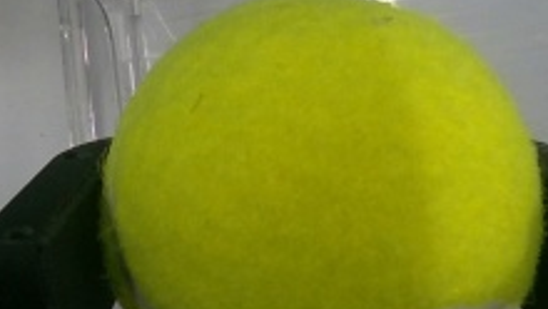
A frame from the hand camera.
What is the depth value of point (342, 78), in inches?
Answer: 2.8 inches.
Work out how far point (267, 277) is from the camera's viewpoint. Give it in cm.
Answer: 6.6 centimeters.
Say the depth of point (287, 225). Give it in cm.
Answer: 6.7 centimeters.
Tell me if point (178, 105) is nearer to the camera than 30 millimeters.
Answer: No.
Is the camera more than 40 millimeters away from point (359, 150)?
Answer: Yes.
